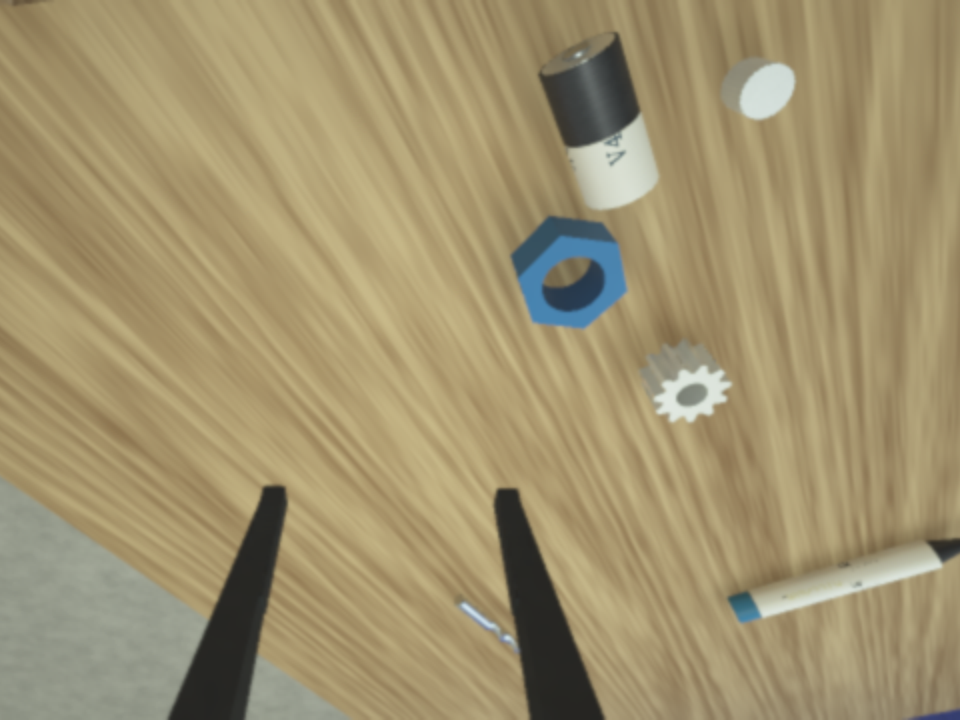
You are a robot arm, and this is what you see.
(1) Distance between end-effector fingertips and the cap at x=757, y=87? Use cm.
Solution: about 17.7 centimetres
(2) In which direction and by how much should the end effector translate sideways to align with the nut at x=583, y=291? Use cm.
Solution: 7.9 centimetres to the right
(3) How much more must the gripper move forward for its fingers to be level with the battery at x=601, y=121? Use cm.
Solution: about 9.0 centimetres
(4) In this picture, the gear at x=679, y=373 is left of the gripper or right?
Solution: right
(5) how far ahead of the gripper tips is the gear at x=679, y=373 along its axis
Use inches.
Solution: about 3.7 inches
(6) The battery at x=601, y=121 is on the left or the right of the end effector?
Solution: right
